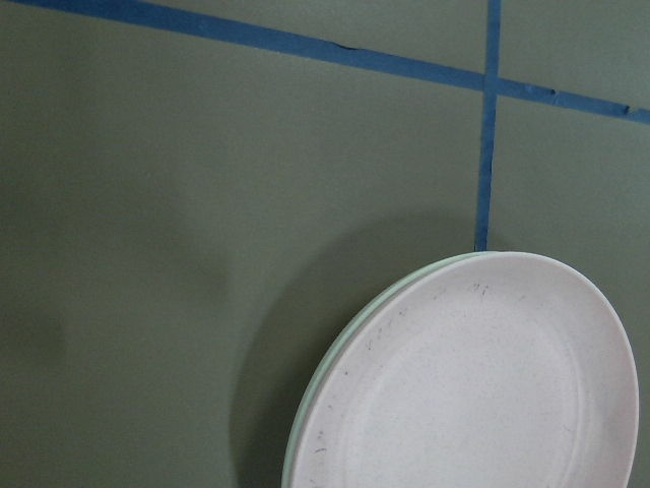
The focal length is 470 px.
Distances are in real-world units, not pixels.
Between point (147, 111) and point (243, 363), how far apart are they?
0.397ft

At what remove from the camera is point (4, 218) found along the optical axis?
18.2 centimetres

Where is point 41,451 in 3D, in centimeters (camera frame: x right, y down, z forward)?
(-11.7, 8.4, 19.3)

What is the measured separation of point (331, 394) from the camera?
0.22 m

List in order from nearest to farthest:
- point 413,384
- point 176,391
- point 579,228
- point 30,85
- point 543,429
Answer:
point 30,85, point 176,391, point 413,384, point 543,429, point 579,228

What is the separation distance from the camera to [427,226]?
0.26 metres

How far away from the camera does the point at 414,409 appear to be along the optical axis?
0.24 metres

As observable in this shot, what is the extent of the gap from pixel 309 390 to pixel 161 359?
67 millimetres

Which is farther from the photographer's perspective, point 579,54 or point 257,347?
point 579,54

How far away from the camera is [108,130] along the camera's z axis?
0.639 ft

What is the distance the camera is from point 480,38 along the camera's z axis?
0.27 metres

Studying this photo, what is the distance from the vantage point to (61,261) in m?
0.19

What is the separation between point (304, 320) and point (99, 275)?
96 mm

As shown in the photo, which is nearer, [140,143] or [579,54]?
[140,143]

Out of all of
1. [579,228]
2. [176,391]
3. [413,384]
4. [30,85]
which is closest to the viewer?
[30,85]

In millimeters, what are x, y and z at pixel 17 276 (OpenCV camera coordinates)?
(-121, 11, 185)

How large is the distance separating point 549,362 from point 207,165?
0.23m

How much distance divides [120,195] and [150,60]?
58 millimetres

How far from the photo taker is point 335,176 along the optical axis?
0.24 meters

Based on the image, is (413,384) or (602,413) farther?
(602,413)

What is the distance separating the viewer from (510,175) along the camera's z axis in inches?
11.16

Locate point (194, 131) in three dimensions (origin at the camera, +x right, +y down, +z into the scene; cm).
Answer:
(-5.8, -5.1, 20.8)

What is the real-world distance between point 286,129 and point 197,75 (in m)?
0.05
